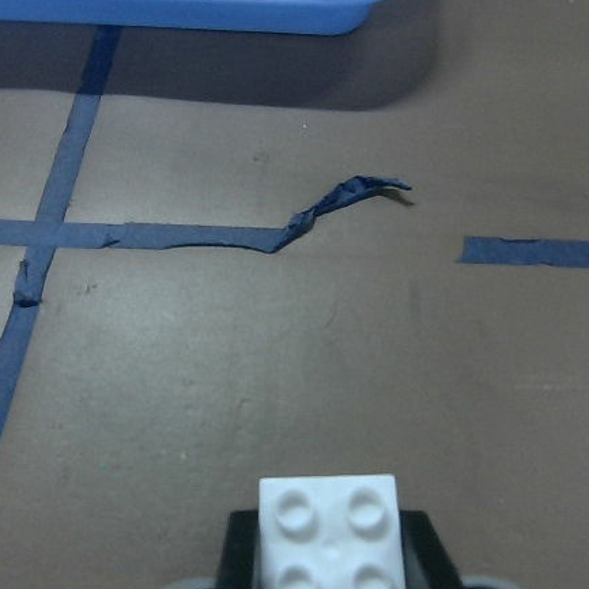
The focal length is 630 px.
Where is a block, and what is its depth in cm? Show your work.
Pixel: (329, 529)
Edges: (261, 553), (401, 551)
Size in pixels = sqrt((401 - 261)**2 + (553 - 551)**2) = 140 px
Physical size ~ 3.1 cm
Depth = focal length * physical size / size in pixels = 630 * 3.1 / 140 = 13.9 cm
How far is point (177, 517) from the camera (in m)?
0.166
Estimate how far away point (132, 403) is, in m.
0.182
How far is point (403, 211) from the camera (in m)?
0.209
